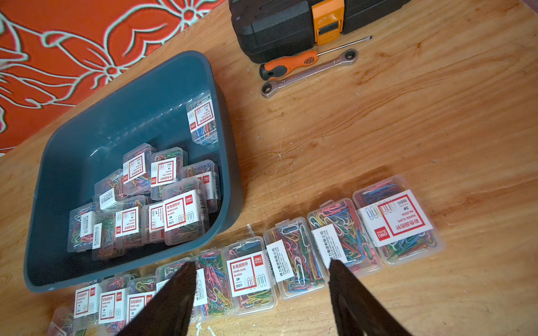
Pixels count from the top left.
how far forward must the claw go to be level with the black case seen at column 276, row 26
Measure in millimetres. 227mm
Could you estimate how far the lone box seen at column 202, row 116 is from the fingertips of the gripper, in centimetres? 24.4cm
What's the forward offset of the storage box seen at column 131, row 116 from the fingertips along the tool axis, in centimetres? 27.5cm
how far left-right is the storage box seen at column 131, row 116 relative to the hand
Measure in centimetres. left 24.2cm
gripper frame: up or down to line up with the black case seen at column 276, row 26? up
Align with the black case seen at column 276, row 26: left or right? right
